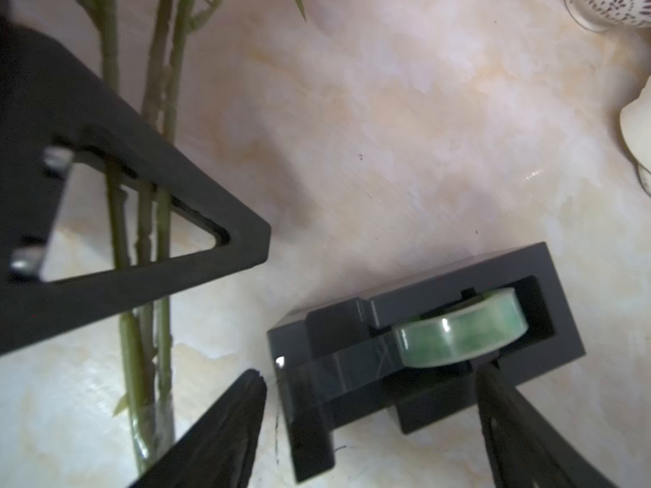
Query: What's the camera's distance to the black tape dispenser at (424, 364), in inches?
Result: Approximately 3.9 in.
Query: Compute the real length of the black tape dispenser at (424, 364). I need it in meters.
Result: Approximately 0.113 m.
